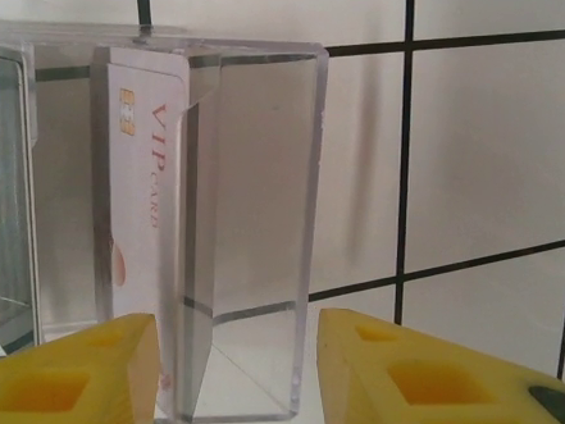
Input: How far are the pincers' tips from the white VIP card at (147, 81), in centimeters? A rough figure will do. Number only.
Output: 6
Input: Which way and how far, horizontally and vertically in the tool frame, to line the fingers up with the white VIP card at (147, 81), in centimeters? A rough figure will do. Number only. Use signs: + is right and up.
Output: (-2, 3)
